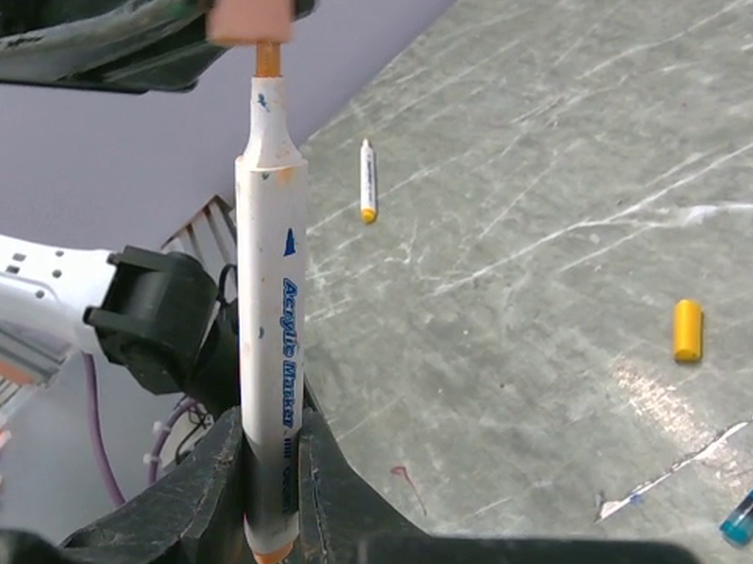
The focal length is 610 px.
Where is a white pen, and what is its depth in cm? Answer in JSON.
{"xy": [271, 168], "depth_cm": 9.9}
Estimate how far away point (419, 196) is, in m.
0.511
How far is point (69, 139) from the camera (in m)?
0.632
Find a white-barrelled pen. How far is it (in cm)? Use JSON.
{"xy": [367, 156], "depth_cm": 57.4}
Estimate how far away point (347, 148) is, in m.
0.614
